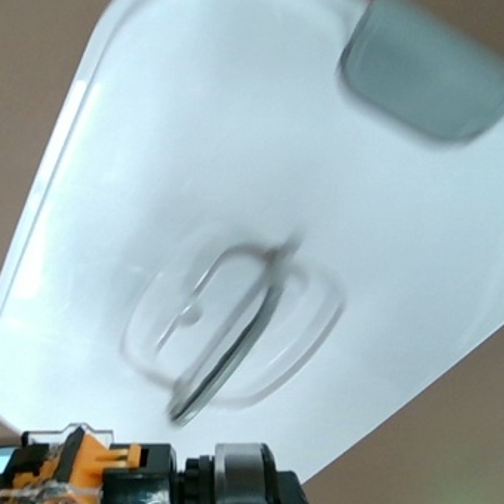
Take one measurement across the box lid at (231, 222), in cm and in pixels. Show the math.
Actual size ≈ 23.8 cm
Edges: (45, 149), (498, 327)
Apparent size = sqrt((498 - 45)^2 + (327 - 149)^2) = 487 px
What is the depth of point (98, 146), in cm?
24.7
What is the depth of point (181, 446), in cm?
37.8
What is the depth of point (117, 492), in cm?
13.7
